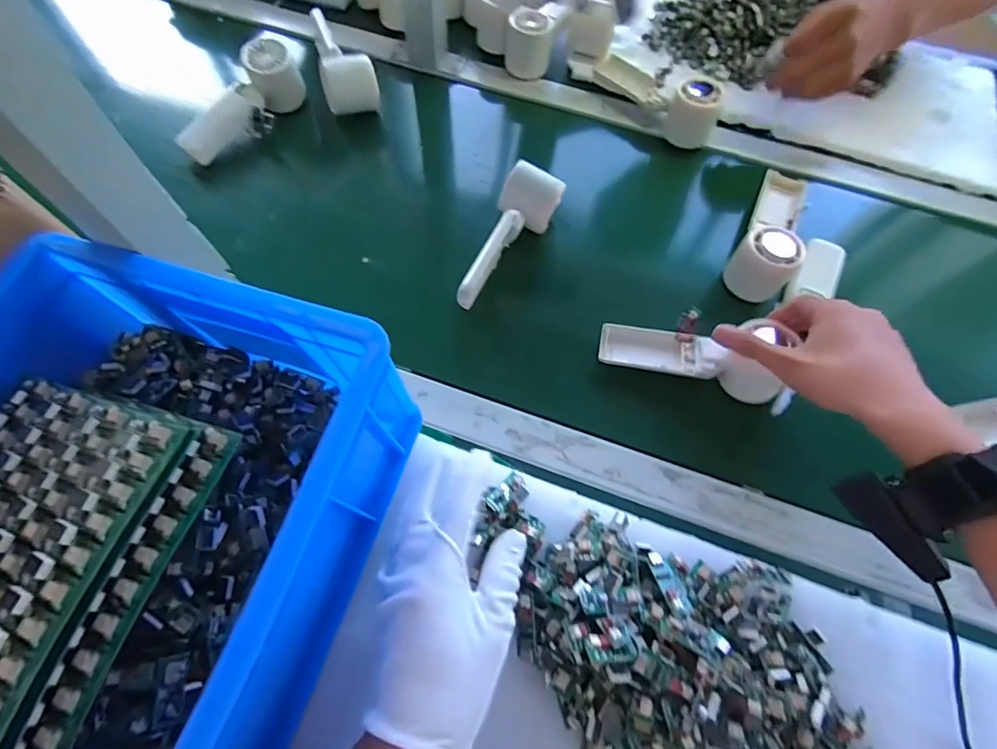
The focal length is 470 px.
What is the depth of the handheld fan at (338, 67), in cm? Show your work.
Edge pixels: (318, 8), (341, 116)
Real size ~ 13.4 cm
Apparent size = sqrt((341 - 318)**2 + (116 - 8)**2) = 110 px
Distance = focal length * real size / apparent size = 470 * 13.4 / 110 = 57.3 cm
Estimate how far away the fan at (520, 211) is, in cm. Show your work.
Edge pixels: (536, 166), (466, 310)
Real size ~ 16.0 cm
Apparent size = sqrt((536 - 466)**2 + (310 - 166)**2) = 160 px
Distance = focal length * real size / apparent size = 470 * 16.0 / 160 = 47.0 cm
